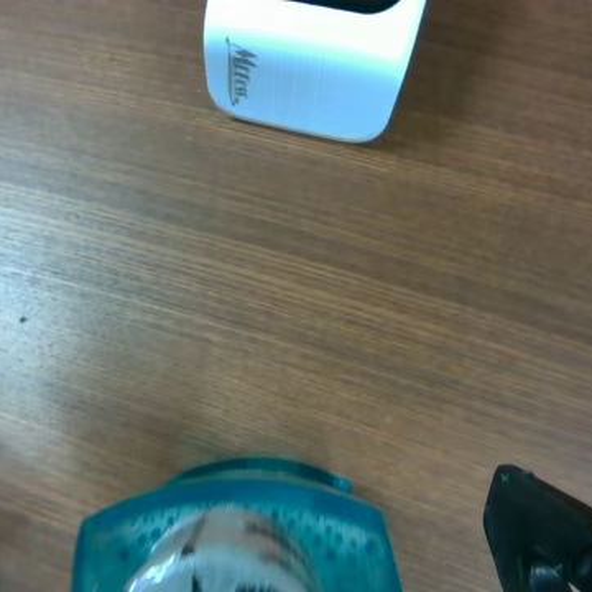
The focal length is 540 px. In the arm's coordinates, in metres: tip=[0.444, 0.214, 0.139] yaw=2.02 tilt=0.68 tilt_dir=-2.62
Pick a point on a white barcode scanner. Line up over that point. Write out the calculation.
White barcode scanner: at (306, 56)
Spot straight below the gripper: (251, 456)
Offset right in the picture ~ 0.025 m
Offset up in the picture ~ 0.162 m
Picture right, in the arm's axes = (cos(yaw), sin(yaw)) = (cos(2.02), sin(2.02)) = (-0.434, 0.901)
Picture up, in the arm's axes = (-sin(yaw), cos(yaw)) = (-0.901, -0.434)
Move = offset right * picture right + offset up * picture up = 0.025 * (-0.434, 0.901) + 0.162 * (-0.901, -0.434) = (-0.157, -0.048) m
Target = tip + move = (0.444, 0.214) + (-0.157, -0.048) = (0.287, 0.166) m
Length of the move = sqrt((-0.157)**2 + (-0.048)**2) = 0.164 m
Lined up already (within 0.02 m)? 0.164 >= 0.02, so no
